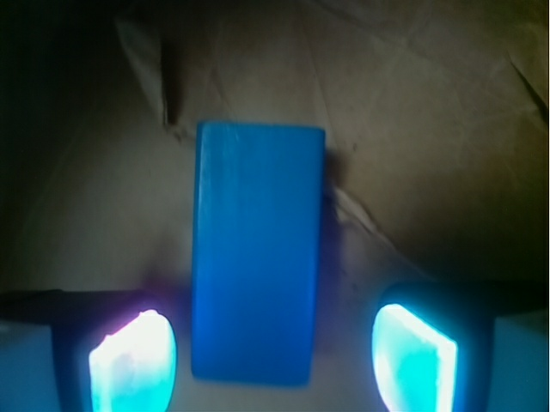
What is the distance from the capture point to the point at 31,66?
9.5cm

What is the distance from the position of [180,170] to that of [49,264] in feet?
0.191

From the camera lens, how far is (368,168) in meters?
0.083

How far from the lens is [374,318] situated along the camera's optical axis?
79 millimetres

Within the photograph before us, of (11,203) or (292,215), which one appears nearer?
(292,215)

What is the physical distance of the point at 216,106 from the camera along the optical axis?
90 millimetres

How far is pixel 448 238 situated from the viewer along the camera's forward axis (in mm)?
77

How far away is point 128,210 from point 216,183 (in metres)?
0.040

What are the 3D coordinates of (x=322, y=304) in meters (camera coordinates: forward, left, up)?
(0.082, -0.018, -0.027)

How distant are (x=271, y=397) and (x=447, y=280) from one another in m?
0.061

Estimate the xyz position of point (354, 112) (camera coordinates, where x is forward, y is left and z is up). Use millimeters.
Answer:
(86, -28, 30)

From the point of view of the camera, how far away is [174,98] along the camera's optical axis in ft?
0.298

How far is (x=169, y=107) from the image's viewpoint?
91 millimetres

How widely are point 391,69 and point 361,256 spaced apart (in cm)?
5.8

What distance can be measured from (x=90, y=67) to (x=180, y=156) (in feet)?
0.153

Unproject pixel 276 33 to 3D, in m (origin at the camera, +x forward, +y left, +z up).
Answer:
(0.089, -0.005, 0.057)

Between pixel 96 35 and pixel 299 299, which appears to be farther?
pixel 96 35

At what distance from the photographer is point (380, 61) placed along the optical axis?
0.281ft

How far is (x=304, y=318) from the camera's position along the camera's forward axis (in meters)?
0.068

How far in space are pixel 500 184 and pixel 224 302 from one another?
0.083 meters
